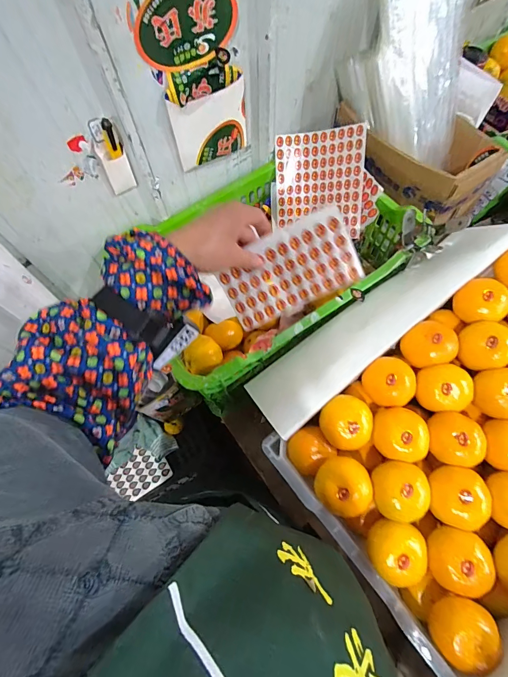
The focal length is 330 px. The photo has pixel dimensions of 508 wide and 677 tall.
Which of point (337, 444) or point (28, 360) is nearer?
point (28, 360)

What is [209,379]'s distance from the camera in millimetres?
460

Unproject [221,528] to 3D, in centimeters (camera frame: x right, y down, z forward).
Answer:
(-2.1, 12.3, 21.7)

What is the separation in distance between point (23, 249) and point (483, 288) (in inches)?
25.28

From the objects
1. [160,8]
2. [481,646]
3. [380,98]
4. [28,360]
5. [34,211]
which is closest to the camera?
[28,360]

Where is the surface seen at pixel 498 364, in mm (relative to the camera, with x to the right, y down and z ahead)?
(313, 34, 429)

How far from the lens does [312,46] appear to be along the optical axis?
0.516 m

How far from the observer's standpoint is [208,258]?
337 mm

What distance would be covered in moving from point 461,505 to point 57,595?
40.5 centimetres

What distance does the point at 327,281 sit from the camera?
0.413m

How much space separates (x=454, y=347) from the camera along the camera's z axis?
443mm

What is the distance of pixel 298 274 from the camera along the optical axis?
1.352ft

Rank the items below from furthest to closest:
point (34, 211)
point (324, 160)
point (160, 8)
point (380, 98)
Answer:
1. point (324, 160)
2. point (380, 98)
3. point (34, 211)
4. point (160, 8)

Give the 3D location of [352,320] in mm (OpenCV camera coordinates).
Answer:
(150, -27, 513)

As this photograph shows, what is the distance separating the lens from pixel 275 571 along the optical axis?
8.76 inches

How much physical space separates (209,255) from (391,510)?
35.8 centimetres

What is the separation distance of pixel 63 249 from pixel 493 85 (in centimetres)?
75.2

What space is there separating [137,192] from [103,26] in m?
0.206

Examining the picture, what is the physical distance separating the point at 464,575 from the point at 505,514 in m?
0.082

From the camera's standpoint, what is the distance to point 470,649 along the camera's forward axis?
332 mm

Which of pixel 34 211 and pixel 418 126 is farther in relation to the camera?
pixel 418 126

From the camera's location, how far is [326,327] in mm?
522

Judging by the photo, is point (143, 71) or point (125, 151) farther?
point (125, 151)
